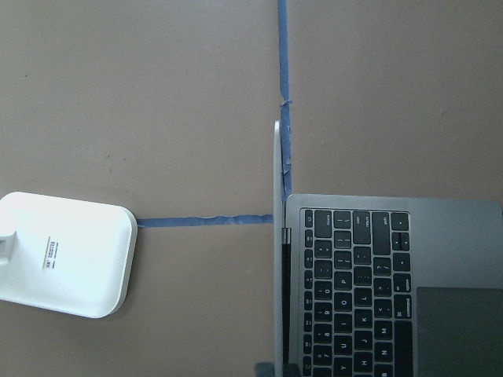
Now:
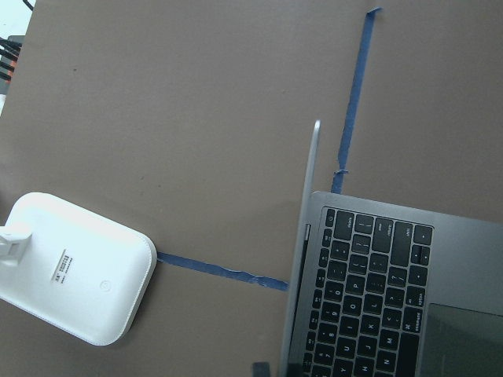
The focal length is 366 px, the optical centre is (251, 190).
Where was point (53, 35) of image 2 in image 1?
[0, 52]
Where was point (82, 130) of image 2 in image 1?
[44, 129]
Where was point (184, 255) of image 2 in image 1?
[161, 216]
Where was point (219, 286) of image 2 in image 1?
[200, 235]
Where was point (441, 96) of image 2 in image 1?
[360, 14]
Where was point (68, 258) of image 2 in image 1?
[54, 243]
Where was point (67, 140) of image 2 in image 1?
[33, 141]
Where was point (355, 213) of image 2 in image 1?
moved
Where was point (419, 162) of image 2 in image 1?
[355, 76]
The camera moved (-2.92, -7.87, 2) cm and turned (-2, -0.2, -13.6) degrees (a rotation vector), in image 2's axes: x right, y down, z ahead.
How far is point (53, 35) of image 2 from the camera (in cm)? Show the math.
Match in image 1: (0, 52)
Lens distortion: small
With the camera's turn undone = (0, 52) rotated by (2, 0.2, 13.6) degrees = (39, -19)
Shift in y = -19 - 35 = -54 px
Pixels from centre = -19 - 190 = -209 px
Depth = (focal length · move down - pixels from centre · move ahead) / shift = (366 · (-7.87) - (-209) · 2) / (-54) = (-2880.42 - (-418)) / (-54) = -2462.42 / (-54) = 45.6 cm
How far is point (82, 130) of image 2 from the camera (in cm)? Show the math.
Match in image 1: (44, 129)
Lens distortion: small
With the camera's turn undone = (44, 129) rotated by (2, 0.2, 13.6) degrees = (66, 69)
Shift in y = 69 - 130 = -61 px
Pixels from centre = 69 - 190 = -121 px
Depth = (focal length · move down - pixels from centre · move ahead) / shift = (366 · (-7.87) - (-121) · 2) / (-61) = (-2880.42 - (-242)) / (-61) = -2638.42 / (-61) = 43.3 cm
